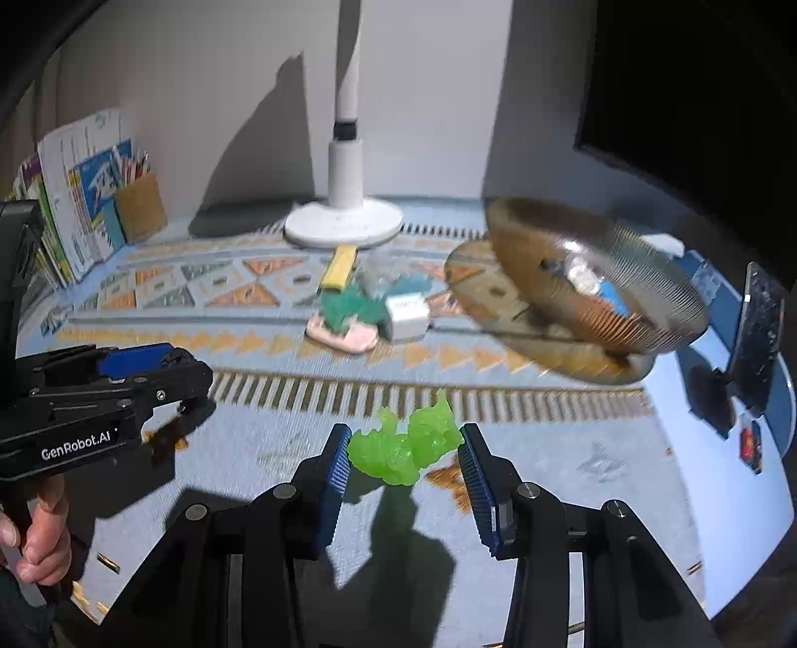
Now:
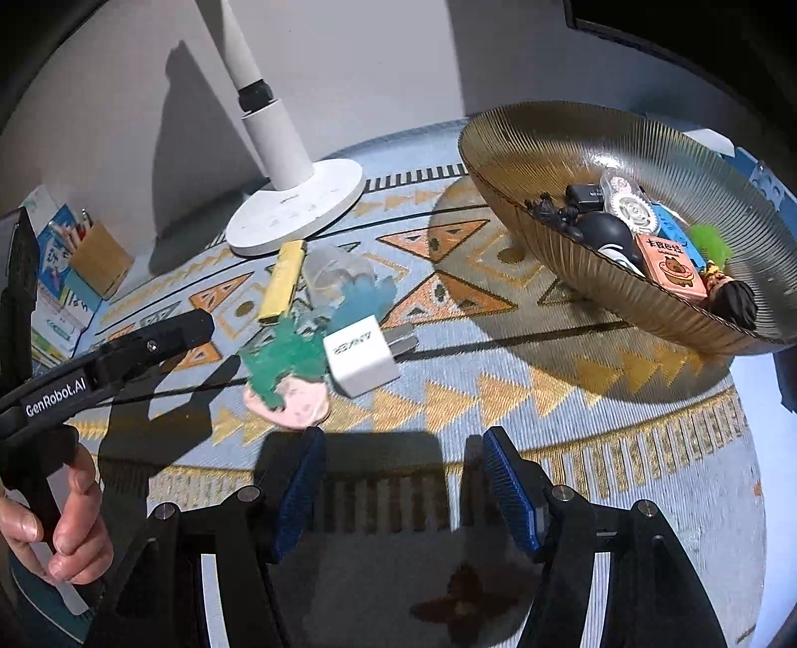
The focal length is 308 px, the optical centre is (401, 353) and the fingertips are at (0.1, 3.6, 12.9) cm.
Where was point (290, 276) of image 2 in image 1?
[347, 266]
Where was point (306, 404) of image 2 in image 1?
[362, 337]
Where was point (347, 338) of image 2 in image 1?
[403, 300]
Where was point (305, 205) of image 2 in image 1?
[358, 224]
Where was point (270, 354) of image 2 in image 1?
[341, 301]
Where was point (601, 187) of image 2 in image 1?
[565, 263]
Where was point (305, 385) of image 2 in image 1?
[361, 327]
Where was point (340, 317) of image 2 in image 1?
[396, 290]
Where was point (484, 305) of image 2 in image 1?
[479, 313]
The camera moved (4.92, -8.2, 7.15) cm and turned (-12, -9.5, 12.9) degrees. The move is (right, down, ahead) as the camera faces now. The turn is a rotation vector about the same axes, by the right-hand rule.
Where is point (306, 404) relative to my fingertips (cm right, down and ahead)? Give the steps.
In image 1: (362, 337)
Lens distortion: small
Without the rotation = (362, 337) rotated by (12, 9.5, -12.9) degrees = (403, 275)
Disparity in y = 275 - 404 = -129 px
Pixels from centre = 275 - 353 = -78 px
Depth = (focal length · move down - pixels from centre · move ahead) / disparity = (308 · (-8.2) - (-78) · 7.15) / (-129) = (-2525.6 - (-557.7)) / (-129) = -1967.9 / (-129) = 15.3 cm
Right of the camera ≈ -4.9 cm
Down from the camera ≈ 2.7 cm
From the fingertips = (right, down, depth) - fingertips = (-4.9, 2.7, 15.3) - (0.1, 3.6, 12.9) = (-5.0, -0.9, 2.4) cm
Would the fingertips close on that exact spot? no
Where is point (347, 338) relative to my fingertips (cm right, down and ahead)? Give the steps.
In image 1: (403, 300)
Lens distortion: small
Without the rotation = (403, 300) rotated by (12, 9.5, -12.9) degrees = (436, 224)
Disparity in y = 224 - 338 = -114 px
Pixels from centre = 224 - 353 = -129 px
Depth = (focal length · move down - pixels from centre · move ahead) / disparity = (308 · (-8.2) - (-129) · 7.15) / (-114) = (-2525.6 - (-922.35)) / (-114) = -1603.25 / (-114) = 14.1 cm
Right of the camera = (x - centre x) · depth / focal length = (347 - 401) · 14.1 / 308 = -2.5 cm
Down from the camera = (y - centre y) · depth / focal length = (338 - 353) · 14.1 / 308 = -0.7 cm
From the fingertips = (right, down, depth) - fingertips = (-2.5, -0.7, 14.1) - (0.1, 3.6, 12.9) = (-2.6, -4.3, 1.2) cm
Would the fingertips close on that exact spot? no
